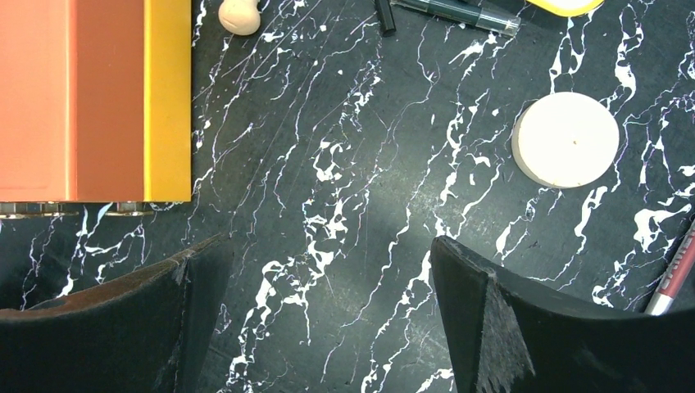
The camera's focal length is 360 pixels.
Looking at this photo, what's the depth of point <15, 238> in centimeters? 38.5 centimeters
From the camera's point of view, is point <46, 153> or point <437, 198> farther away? point <437, 198>
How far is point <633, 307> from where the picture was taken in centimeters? 32.5 centimeters
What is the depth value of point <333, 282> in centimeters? 35.2 centimeters
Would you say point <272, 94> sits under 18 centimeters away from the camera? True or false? false
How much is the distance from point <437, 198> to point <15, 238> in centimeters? 45.4 centimeters
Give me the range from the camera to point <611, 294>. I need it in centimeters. 32.7 centimeters
